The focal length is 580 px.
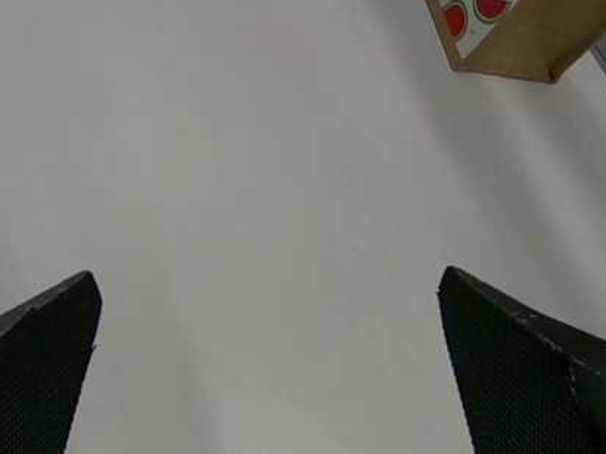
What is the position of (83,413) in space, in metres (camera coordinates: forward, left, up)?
(0.299, 0.116, -0.098)

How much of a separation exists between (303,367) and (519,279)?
0.212m

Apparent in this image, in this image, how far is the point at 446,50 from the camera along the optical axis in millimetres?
578

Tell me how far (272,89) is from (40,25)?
176 millimetres

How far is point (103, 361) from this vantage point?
12.38 inches

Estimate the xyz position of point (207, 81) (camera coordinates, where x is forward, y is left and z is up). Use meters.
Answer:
(0.433, 0.073, 0.111)

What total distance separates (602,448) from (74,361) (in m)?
0.104

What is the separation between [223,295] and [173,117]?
136 mm

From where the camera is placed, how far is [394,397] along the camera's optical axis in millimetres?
378

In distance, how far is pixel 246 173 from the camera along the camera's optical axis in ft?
1.346

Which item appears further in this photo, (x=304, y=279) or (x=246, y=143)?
(x=246, y=143)

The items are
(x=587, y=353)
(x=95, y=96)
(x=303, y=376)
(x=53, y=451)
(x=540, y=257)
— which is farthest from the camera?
(x=540, y=257)

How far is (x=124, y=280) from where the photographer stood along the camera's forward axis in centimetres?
33.9

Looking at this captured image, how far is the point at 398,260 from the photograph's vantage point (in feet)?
1.417

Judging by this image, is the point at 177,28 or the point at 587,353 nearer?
the point at 587,353

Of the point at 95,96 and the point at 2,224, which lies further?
the point at 95,96

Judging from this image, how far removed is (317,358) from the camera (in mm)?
368

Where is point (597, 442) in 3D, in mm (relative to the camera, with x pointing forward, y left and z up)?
(79, -39, -29)

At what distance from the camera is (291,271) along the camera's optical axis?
389 mm

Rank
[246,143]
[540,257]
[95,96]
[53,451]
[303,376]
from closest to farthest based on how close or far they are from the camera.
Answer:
1. [53,451]
2. [303,376]
3. [95,96]
4. [246,143]
5. [540,257]

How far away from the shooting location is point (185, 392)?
0.325m

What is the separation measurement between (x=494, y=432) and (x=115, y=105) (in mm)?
347

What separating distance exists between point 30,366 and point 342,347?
11.41 inches
